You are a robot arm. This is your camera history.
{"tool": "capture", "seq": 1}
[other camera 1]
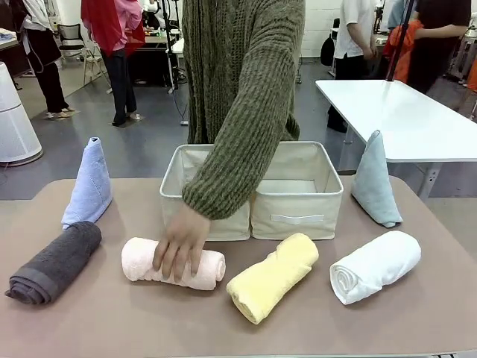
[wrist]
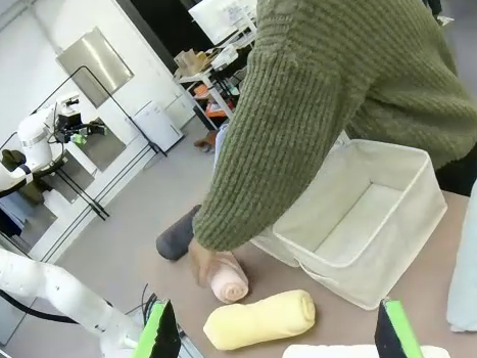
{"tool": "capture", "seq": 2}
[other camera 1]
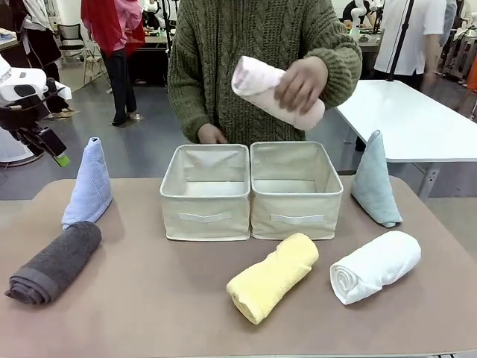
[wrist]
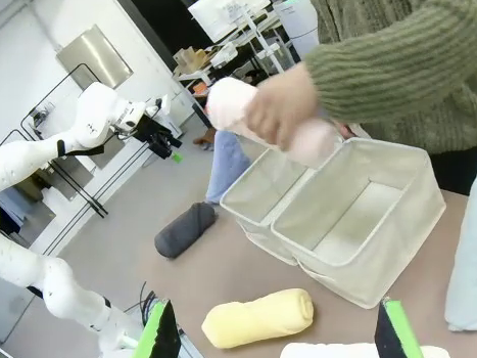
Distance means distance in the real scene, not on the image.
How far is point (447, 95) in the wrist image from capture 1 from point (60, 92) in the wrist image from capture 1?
14.0 feet
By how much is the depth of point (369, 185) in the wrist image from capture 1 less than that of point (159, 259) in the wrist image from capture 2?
1.0 feet
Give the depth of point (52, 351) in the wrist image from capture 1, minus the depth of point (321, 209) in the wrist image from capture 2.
6.7 feet
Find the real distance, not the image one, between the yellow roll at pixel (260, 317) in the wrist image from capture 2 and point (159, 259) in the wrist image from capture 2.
1.9 feet
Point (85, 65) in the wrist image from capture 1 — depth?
13.3 feet
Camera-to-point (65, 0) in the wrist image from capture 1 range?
12.5 feet
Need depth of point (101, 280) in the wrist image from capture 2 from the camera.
10.2 feet
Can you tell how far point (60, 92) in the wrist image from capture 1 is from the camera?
13.0 feet
